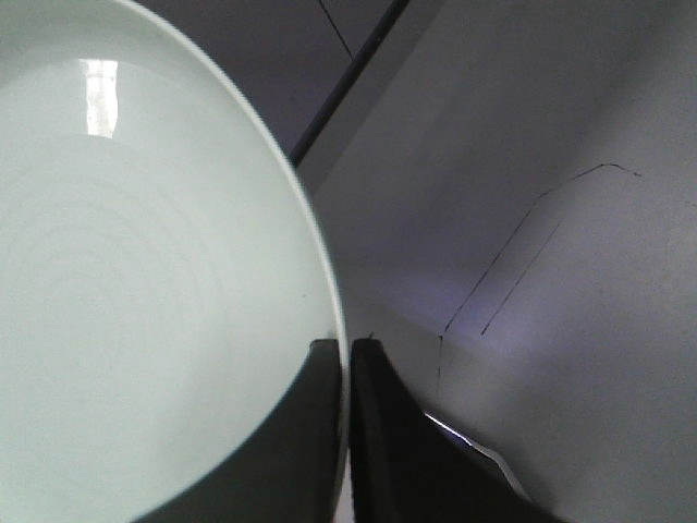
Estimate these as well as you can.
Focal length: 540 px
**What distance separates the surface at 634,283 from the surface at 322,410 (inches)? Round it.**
43 in or so.

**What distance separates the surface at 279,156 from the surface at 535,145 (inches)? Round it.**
43 in or so.

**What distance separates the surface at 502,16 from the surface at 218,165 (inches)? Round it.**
49 in or so.

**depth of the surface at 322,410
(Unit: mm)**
It's 85 mm away.

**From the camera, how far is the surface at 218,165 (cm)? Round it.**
The depth is 14 cm.

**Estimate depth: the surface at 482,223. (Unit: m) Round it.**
1.13 m.

